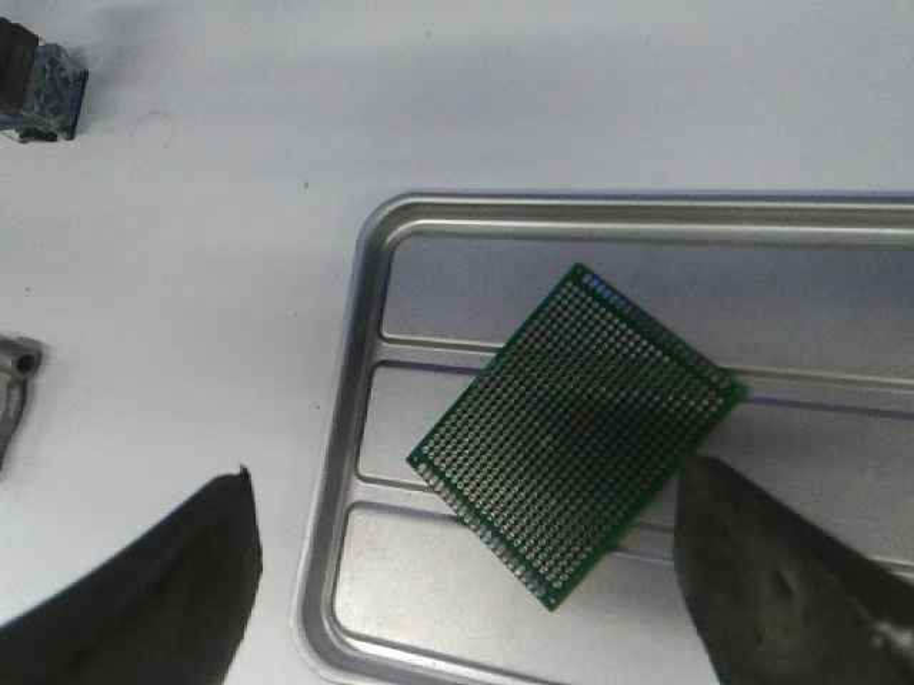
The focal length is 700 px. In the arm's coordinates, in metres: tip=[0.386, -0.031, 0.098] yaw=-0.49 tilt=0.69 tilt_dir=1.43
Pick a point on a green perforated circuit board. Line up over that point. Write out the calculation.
Green perforated circuit board: at (579, 428)
Going straight down, the gripper lands at: (558, 522)
Offset right in the image ~ 0.008 m
Offset up in the image ~ 0.026 m
Image right, in the arm's axes = (cos(yaw), sin(yaw)) = (cos(-0.49), sin(-0.49)) = (0.882, -0.471)
Image up, in the arm's axes = (-sin(yaw), cos(yaw)) = (0.471, 0.882)
Move = offset right * image right + offset up * image up = 0.008 * (0.882, -0.471) + 0.026 * (0.471, 0.882) = (0.019, 0.019) m
Goal = tip + move = (0.386, -0.031) + (0.019, 0.019) = (0.405, -0.012) m
Distance to move = sqrt(0.019**2 + 0.019**2) = 0.027 m
Lined up already (within 0.02 m)? 0.027 >= 0.02, so no
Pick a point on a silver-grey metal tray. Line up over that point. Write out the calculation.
Silver-grey metal tray: at (344, 473)
Going straight down, the gripper lands at: (558, 522)
Offset right in the image ~ -0.066 m
Offset up in the image ~ 0.016 m
Image right, in the arm's axes = (cos(yaw), sin(yaw)) = (cos(-0.49), sin(-0.49)) = (0.882, -0.471)
Image up, in the arm's axes = (-sin(yaw), cos(yaw)) = (0.471, 0.882)
Move = offset right * image right + offset up * image up = -0.066 * (0.882, -0.471) + 0.016 * (0.471, 0.882) = (-0.051, 0.045) m
Goal = tip + move = (0.386, -0.031) + (-0.051, 0.045) = (0.335, 0.014) m
Distance to move = sqrt((-0.051)**2 + 0.045**2) = 0.068 m
Lined up already (within 0.02 m)? 0.068 >= 0.02, so no
